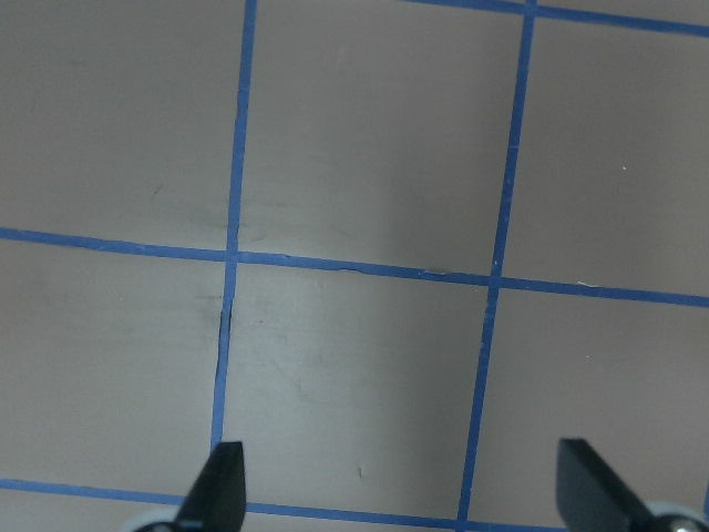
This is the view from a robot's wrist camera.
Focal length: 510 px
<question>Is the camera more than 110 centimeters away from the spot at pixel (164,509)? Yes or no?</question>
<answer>no</answer>
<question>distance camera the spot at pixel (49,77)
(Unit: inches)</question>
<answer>Depth: 17.4 inches.</answer>
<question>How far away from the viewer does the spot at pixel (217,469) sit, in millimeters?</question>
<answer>Its depth is about 127 millimeters.</answer>
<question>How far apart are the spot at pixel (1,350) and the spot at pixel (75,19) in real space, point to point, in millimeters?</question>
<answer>304 millimeters or so.</answer>
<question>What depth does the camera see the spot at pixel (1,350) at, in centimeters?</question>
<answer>I'd estimate 46.9 centimeters.</answer>
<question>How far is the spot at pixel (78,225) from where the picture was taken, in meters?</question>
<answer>The spot at pixel (78,225) sits about 0.458 meters away.</answer>
